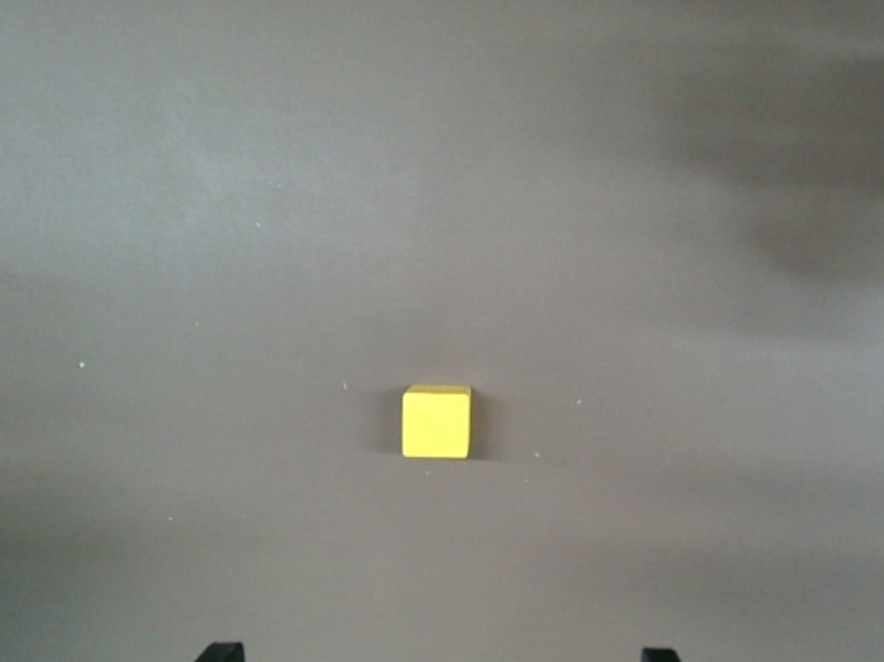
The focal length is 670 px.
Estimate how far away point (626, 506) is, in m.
0.563
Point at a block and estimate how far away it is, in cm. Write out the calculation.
Location: (438, 423)
Edges: (437, 384), (437, 459)
Apparent span = 459 − 384 = 75 px
True span ≈ 5.6 cm
Distance from the camera = focal length × true span ÷ apparent span = 670 × 5.6 ÷ 75 = 50.0 cm
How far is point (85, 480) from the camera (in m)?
0.575
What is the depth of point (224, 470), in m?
0.569
